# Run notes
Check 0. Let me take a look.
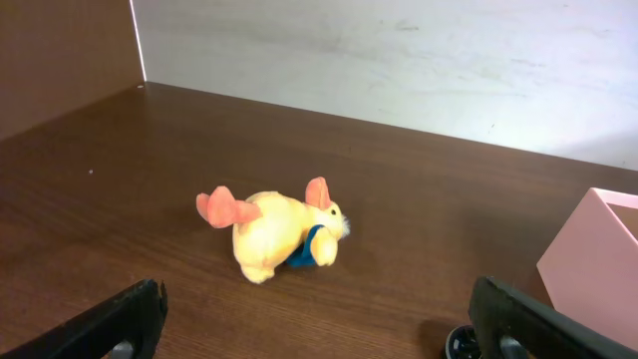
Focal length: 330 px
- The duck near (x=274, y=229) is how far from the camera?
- 26.4 cm
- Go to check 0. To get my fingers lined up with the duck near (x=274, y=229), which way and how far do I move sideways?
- 3.8 cm to the left
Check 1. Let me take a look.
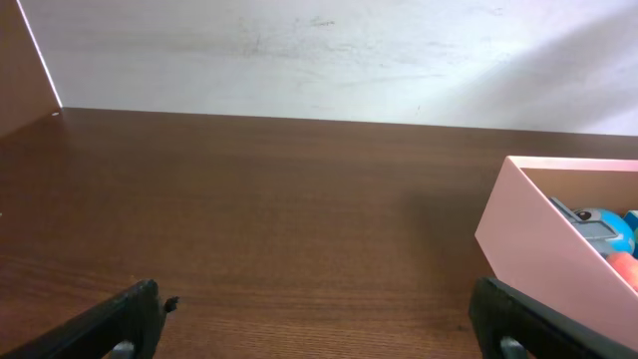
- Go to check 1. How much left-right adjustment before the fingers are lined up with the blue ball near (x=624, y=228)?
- 27.9 cm to the right
